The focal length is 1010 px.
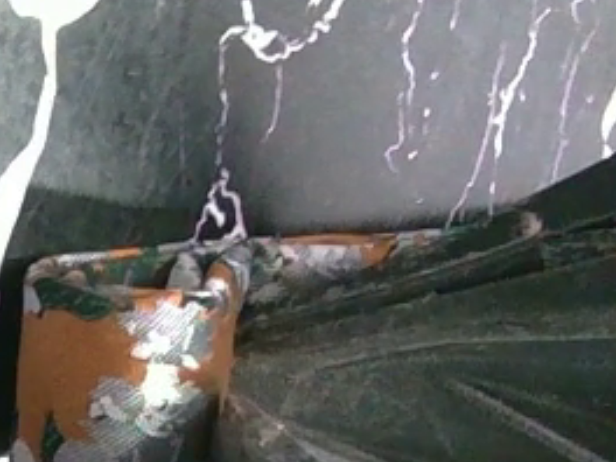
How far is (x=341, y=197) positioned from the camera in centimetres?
20.7

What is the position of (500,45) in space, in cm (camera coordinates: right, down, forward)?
(4.0, -4.0, 23.6)

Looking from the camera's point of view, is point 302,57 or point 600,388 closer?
point 600,388

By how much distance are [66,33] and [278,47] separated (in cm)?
4.7

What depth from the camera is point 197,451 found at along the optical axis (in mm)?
143

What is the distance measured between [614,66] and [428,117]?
79 mm

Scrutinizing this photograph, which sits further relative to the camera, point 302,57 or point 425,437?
point 302,57

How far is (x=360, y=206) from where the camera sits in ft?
0.696

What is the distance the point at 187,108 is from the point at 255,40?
0.71 inches

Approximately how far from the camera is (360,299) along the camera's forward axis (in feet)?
0.549

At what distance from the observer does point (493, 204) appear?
0.829ft

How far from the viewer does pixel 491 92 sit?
23.8 centimetres

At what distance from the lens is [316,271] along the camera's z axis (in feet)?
0.588

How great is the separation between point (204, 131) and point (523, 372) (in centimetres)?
6.3

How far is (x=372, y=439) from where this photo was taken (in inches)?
6.51

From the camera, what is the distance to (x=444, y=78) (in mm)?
223

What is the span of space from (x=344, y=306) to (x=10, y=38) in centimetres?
6.8

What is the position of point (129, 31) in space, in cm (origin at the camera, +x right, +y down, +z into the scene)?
(-2.8, -3.1, 15.5)

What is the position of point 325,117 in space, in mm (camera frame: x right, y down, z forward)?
(2, -21, 197)

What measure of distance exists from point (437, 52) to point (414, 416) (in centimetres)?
8.7
